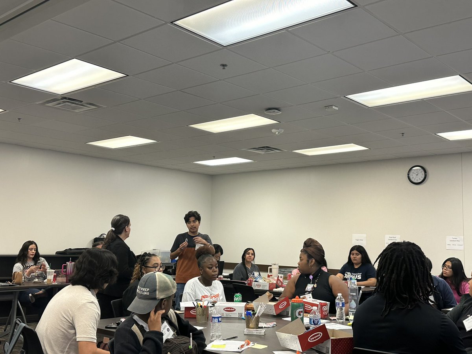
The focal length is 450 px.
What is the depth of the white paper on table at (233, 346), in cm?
271.9
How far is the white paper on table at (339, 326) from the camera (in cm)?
332.8
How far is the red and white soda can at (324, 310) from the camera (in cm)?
364.1
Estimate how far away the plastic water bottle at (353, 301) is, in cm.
420.3
